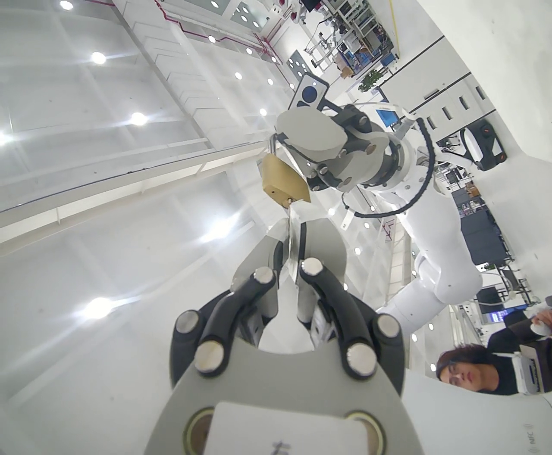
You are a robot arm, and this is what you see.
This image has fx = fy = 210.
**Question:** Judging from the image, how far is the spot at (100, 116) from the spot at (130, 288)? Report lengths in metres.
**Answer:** ~2.95 metres

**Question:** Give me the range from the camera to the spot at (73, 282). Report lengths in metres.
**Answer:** ~2.34 metres

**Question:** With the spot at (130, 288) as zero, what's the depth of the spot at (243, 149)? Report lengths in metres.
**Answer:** ~1.30 metres

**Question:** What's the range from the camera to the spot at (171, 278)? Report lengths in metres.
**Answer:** ~3.14 metres

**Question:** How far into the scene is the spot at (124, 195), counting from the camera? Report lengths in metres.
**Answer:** ~2.93 metres

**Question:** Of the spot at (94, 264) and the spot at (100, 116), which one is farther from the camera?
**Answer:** the spot at (100, 116)

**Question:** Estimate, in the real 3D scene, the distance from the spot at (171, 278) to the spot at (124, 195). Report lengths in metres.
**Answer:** ~1.45 metres

